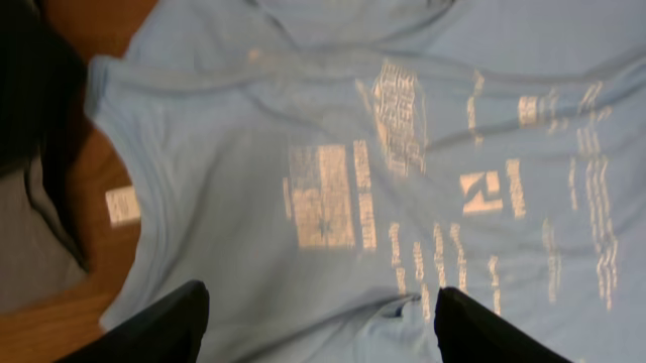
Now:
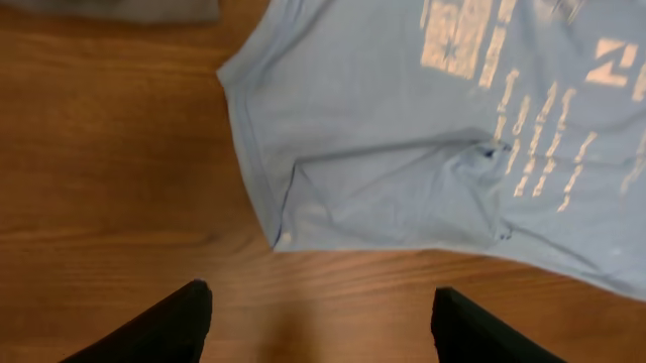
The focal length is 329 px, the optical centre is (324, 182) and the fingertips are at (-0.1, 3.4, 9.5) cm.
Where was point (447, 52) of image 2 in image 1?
[322, 230]
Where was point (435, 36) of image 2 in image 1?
[305, 220]
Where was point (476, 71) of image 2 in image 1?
[357, 236]
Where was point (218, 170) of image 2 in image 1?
out of view
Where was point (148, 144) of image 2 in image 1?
out of view
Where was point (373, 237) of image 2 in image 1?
out of view
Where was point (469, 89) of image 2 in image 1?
[357, 255]
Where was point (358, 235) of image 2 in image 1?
out of view
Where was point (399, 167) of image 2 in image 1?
[313, 352]
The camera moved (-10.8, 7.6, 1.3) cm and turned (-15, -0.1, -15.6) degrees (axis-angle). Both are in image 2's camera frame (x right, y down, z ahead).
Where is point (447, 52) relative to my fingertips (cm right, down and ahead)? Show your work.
Same point in image 1: (322, 230)
Lens distortion: small
With the camera's turn undone = (322, 230) rotated by (15, 0.1, 15.6) degrees = (321, 142)
Disparity in x = 321 - 447 = -126 px
Pixels from centre = 321 - 324 = -3 px
Depth = (focal length * move right - pixels from centre * move ahead) / disparity = (329 * (-10.8) - (-3) * 1.3) / (-126) = (-3553.2 - (-3.9)) / (-126) = -3549.3 / (-126) = 28.2 cm
Right of the camera ~ 10.7 cm
Down from the camera ~ -11.2 cm
Offset = (right, down, depth) - fingertips = (10.7, -11.2, 28.2) - (-0.1, 3.4, 9.5) = (10.8, -14.6, 18.7) cm
Between the fingers? no
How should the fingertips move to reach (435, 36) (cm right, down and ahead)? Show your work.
Same point in image 1: (305, 220)
Lens distortion: small
With the camera's turn undone = (305, 220) rotated by (15, 0.1, 15.6) degrees = (308, 128)
Disparity in x = 308 - 435 = -127 px
Pixels from centre = 308 - 324 = -16 px
Depth = (focal length * move right - pixels from centre * move ahead) / disparity = (329 * (-10.8) - (-16) * 1.3) / (-127) = (-3553.2 - (-20.8)) / (-127) = -3532.4 / (-127) = 27.8 cm
Right of the camera = (x - centre x) * depth / focal length = (435 - 324) * 27.8 / 329 = 9.4 cm
Down from the camera = (y - centre y) * depth / focal length = (36 - 182) * 27.8 / 329 = -12.3 cm
Offset = (right, down, depth) - fingertips = (9.4, -12.3, 27.8) - (-0.1, 3.4, 9.5) = (9.5, -15.7, 18.3) cm
Between the fingers? no
